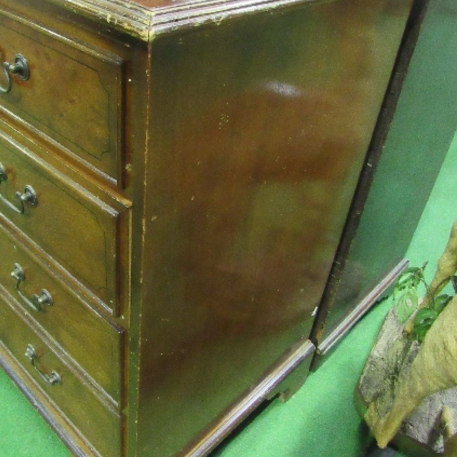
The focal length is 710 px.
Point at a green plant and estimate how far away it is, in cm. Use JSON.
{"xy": [412, 301], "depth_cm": 119.9}
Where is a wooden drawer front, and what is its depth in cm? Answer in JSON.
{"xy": [50, 85], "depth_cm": 79.5}
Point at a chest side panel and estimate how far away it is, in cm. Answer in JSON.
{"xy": [248, 199], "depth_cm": 90.6}
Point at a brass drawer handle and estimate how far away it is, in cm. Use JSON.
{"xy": [8, 66], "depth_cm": 83.5}
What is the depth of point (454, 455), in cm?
120.2
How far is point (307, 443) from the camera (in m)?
1.278
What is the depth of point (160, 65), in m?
0.683
